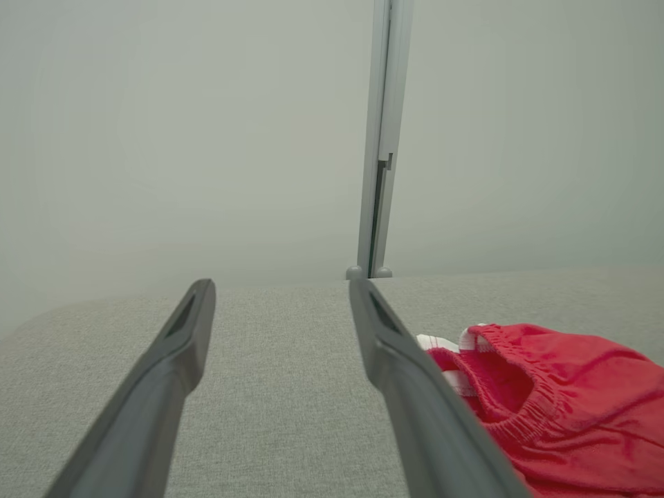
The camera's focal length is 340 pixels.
Prompt: is point (x=521, y=378) nearer to camera compared to point (x=189, y=47)
Response: yes

Prompt: Figure out whether point (x=109, y=238) or point (x=277, y=448) is nearer the camera.
Response: point (x=277, y=448)

Prompt: how much deeper in the frame is point (x=635, y=254) than point (x=89, y=396)
Response: approx. 0.662 m

Prompt: Point (x=385, y=452) — depth?
Response: approx. 0.243 m

